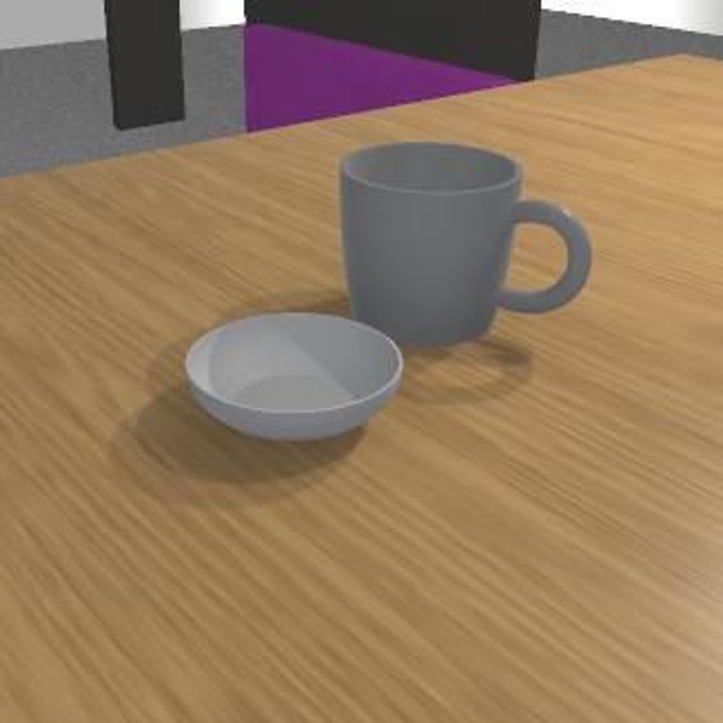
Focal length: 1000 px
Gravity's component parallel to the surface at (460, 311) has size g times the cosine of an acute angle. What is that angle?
about 9°
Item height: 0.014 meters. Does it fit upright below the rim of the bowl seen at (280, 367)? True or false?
true
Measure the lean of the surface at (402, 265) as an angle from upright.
about 5°
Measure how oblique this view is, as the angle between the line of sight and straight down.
about 63°
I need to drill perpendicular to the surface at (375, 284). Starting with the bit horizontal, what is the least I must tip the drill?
about 7°
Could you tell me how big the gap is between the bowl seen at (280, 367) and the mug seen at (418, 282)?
about 0.029 meters
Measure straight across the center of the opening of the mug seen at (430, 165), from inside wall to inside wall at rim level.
about 0.074 meters
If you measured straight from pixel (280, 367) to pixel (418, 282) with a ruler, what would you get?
about 0.068 meters
